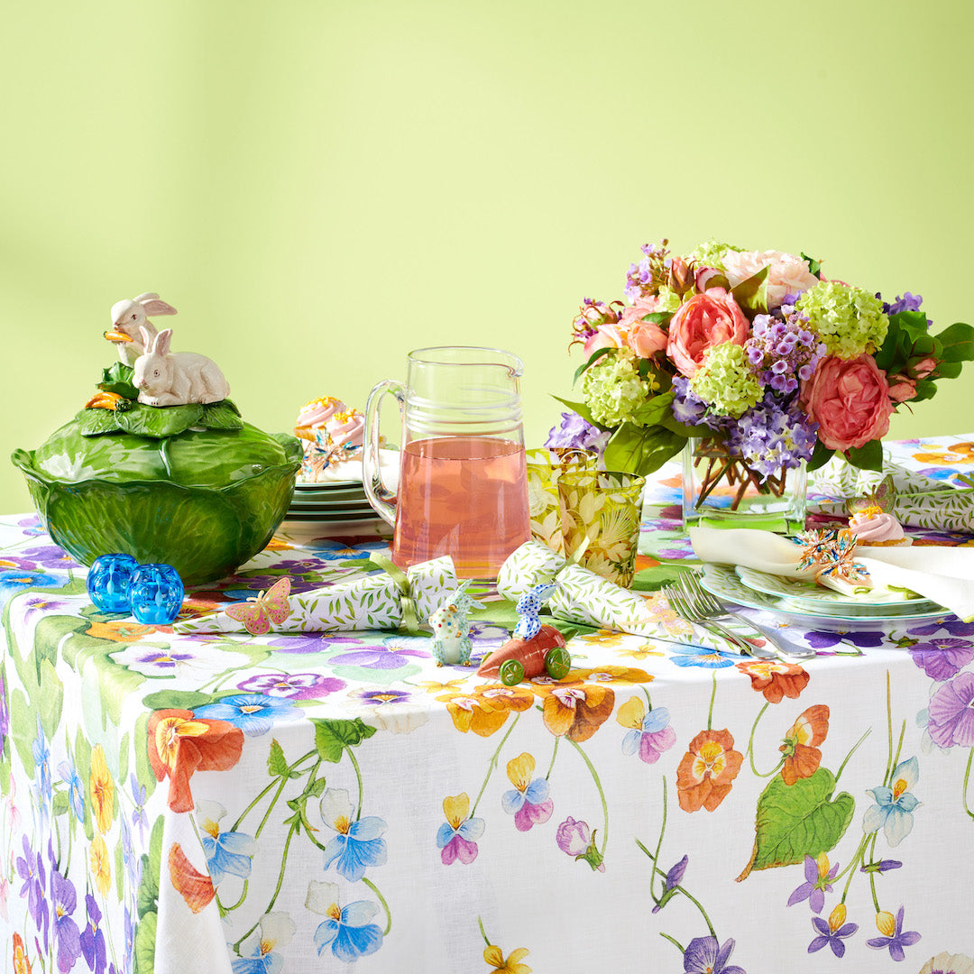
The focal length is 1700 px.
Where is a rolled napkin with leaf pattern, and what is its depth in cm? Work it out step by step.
Position in the image: (338, 604)
Endpoints: (174, 629), (457, 584)
Span in pixels = √((457 - 174)² + (629 - 584)²) = 287 px
True span ≈ 26.4 cm
Distance from the camera = focal length · true span / span in pixels = 1700 · 26.4 / 287 = 156.4 cm
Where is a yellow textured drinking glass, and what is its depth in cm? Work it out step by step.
Position in the image: (601, 521)
Endpoints: (592, 471), (617, 583)
Span in pixels = √((617 - 592)² + (583 - 471)²) = 115 px
True span ≈ 11.5 cm
Distance from the camera = focal length · true span / span in pixels = 1700 · 11.5 / 115 = 170.0 cm
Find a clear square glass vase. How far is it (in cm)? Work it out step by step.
Position in the image: (739, 491)
Endpoints: (683, 474), (804, 510)
Span in pixels = √((804 - 683)² + (510 - 474)²) = 126 px
True span ≈ 14.0 cm
Distance from the camera = focal length · true span / span in pixels = 1700 · 14.0 / 126 = 188.9 cm
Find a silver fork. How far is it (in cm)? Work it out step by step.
Position in the image: (720, 615)
Endpoints: (669, 585), (812, 657)
Span in pixels = √((812 - 669)² + (657 - 585)²) = 160 px
True span ≈ 14.9 cm
Distance from the camera = focal length · true span / span in pixels = 1700 · 14.9 / 160 = 158.3 cm
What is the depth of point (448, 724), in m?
1.374
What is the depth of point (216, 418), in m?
1.673
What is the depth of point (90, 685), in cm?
144.8
